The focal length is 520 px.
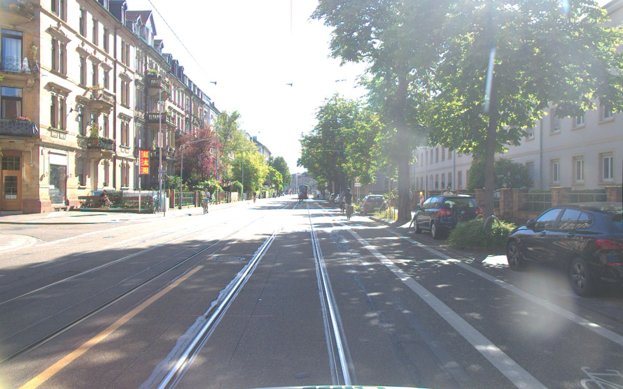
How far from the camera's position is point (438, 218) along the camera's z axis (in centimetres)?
1797

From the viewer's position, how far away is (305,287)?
8.28 m

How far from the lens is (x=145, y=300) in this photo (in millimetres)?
7284

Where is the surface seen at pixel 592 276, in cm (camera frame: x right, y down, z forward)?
(438, 129, 832)

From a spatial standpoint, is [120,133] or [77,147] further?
[120,133]

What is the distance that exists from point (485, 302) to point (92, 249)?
1056 centimetres

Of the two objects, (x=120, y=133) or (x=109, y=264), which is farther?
(x=120, y=133)

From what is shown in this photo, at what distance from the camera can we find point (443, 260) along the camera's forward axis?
40.6 ft

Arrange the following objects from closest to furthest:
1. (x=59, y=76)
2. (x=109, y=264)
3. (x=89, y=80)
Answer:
1. (x=109, y=264)
2. (x=59, y=76)
3. (x=89, y=80)

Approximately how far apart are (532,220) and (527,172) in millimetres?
25275

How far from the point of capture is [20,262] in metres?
11.6

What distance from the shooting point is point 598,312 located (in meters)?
7.28

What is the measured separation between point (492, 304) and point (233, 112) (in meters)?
74.1

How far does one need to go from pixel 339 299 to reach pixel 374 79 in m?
22.0

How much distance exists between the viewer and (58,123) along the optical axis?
35338 mm

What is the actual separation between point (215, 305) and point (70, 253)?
7.37 m

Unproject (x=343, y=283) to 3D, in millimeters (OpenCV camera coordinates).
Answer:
(445, 1471, 8793)

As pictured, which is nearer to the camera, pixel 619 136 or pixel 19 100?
pixel 619 136

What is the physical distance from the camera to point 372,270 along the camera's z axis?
10.3 metres

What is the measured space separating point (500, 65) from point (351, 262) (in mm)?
6485

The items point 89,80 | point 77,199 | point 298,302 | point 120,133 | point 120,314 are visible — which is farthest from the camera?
point 120,133

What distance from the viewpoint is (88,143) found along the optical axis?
40.5m

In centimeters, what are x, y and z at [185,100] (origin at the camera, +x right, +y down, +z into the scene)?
(-1821, -1206, 7268)
